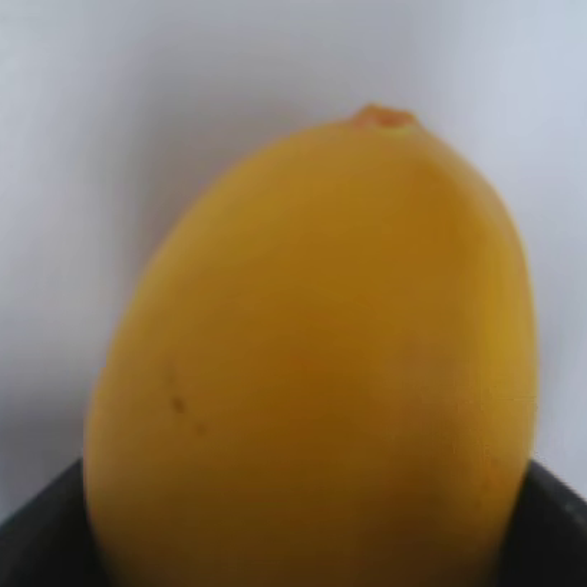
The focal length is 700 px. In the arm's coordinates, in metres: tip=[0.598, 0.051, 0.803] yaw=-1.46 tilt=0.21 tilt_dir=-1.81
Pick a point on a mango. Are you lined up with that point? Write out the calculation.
Mango: at (319, 402)
Where the gripper would land: (306, 527)
Error right in the image: about -0.004 m
Error up in the image: about 0.040 m
Image right, in the arm's axes = (cos(yaw), sin(yaw)) = (cos(-1.46), sin(-1.46)) = (0.111, -0.994)
Image up, in the arm's axes = (-sin(yaw), cos(yaw)) = (0.994, 0.111)
Move = error right * image right + error up * image up = -0.004 * (0.111, -0.994) + 0.040 * (0.994, 0.111) = (0.039, 0.008) m
New position = tip + move = (0.598, 0.051) + (0.039, 0.008) = (0.637, 0.059) m
Length of the move = sqrt(0.039^2 + 0.008^2) = 0.040 m
Lined up (within 0.02 m)? 0.040 >= 0.02, so no
